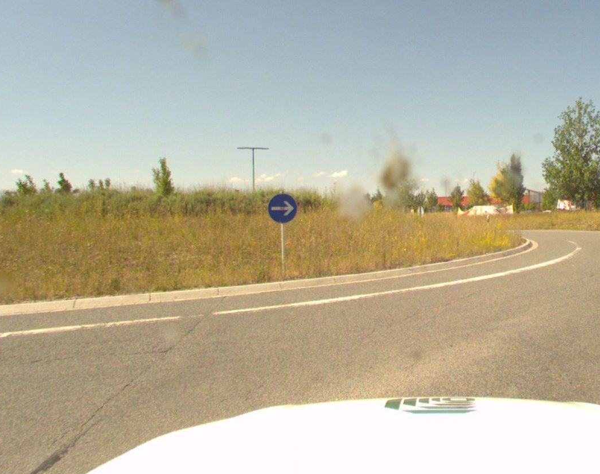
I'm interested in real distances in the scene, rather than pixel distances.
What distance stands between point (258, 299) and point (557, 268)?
6.08 m

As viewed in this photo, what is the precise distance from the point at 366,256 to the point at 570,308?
17.3ft

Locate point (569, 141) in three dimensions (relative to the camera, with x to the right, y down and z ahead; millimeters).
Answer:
(24482, -8471, 46026)

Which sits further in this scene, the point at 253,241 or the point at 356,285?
the point at 253,241

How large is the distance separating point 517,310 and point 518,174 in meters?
51.6

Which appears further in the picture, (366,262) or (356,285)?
(366,262)

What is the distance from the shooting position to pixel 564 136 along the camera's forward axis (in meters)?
45.4

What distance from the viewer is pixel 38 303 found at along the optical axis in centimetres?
921

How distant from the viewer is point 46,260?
490 inches

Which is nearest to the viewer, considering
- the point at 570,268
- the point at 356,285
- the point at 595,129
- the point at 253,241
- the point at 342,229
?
the point at 356,285

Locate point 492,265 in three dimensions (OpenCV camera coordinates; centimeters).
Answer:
(416, 64, 1140)

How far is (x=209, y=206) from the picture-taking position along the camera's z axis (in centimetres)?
1701

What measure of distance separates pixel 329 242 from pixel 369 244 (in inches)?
39.0

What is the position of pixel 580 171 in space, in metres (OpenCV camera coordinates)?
(24.81, -5.57, 44.86)

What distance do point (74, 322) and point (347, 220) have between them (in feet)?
32.2

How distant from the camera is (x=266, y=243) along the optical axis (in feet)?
42.3

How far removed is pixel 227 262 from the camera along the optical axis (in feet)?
40.5

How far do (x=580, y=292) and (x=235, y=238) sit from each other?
766cm

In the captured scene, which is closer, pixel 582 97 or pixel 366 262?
pixel 366 262

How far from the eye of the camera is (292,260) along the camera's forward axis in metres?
11.0

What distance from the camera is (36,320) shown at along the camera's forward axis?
827 centimetres

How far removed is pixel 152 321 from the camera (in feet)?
25.0

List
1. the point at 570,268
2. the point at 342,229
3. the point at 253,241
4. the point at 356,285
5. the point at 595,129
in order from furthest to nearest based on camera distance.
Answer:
the point at 595,129
the point at 342,229
the point at 253,241
the point at 570,268
the point at 356,285
